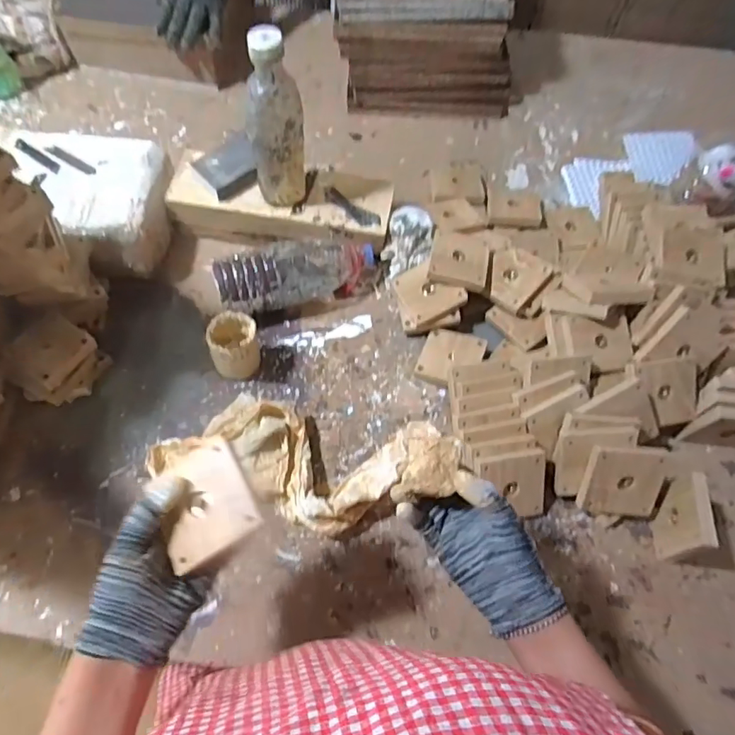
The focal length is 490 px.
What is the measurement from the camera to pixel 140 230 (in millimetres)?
704

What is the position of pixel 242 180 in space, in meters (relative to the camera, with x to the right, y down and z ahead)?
(-0.194, -0.280, 0.770)

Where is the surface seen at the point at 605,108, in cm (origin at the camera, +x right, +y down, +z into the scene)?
(44.5, -48.2, 104.3)

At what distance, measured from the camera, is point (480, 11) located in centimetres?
89.0

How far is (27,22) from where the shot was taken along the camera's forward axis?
942 millimetres

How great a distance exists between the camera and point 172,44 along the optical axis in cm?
90.2

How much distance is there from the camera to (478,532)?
0.424m

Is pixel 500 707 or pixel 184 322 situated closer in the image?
pixel 500 707

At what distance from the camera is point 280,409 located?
0.616 meters

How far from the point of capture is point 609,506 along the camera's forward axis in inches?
23.99

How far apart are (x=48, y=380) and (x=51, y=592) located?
0.254m

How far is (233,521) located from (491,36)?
0.923 metres

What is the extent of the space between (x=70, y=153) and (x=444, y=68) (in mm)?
646

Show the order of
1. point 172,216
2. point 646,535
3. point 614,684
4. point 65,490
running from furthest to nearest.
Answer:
point 172,216 > point 646,535 > point 65,490 > point 614,684

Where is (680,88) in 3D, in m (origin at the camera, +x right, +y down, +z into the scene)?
(0.594, -0.528, 1.076)

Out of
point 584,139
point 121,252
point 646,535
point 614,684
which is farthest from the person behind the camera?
point 584,139

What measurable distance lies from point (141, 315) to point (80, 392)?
6.21 inches

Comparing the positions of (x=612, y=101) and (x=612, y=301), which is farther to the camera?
(x=612, y=101)

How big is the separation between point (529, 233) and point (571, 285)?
158 mm

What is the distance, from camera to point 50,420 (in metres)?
0.616

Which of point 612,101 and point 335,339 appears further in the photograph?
point 612,101

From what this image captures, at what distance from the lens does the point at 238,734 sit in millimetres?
219

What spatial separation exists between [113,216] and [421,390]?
50.0 cm
